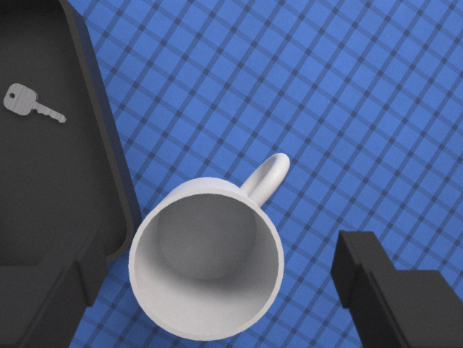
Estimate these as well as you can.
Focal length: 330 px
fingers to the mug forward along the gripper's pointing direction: 0.113 m
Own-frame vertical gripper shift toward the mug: Down
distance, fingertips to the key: 0.211 m
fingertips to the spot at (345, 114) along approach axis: 0.170 m
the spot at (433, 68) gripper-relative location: 0.172 m to the right, 0.025 m up, 0.191 m forward
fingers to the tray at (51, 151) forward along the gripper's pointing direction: 0.141 m
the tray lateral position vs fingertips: 0.131 m to the left
